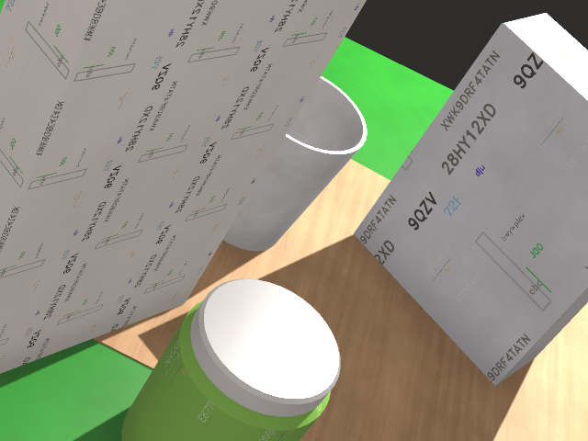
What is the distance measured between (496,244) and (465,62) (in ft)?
1.93

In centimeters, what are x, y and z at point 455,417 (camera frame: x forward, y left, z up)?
(77.5, -11.2, -13.7)

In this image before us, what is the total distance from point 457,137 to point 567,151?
84 millimetres

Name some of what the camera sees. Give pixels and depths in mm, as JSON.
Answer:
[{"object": "jar", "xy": [239, 370], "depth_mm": 556}]

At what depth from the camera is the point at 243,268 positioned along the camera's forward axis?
0.78 m

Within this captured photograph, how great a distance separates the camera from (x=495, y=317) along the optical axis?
801 mm

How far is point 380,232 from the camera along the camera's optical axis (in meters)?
0.85

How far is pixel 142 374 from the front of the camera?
2.224 ft

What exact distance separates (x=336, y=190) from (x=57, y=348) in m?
0.31

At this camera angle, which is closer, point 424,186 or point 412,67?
point 424,186

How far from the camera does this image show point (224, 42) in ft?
1.70

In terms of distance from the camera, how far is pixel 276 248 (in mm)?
814

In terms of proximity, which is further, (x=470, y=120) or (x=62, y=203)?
(x=470, y=120)

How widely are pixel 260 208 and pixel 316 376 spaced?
0.686 ft

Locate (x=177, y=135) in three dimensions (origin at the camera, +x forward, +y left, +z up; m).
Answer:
(0.557, 0.058, 0.042)

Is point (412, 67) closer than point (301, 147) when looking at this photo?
No

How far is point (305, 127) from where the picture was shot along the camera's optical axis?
0.80 metres

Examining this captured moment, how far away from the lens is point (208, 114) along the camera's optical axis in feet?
1.84
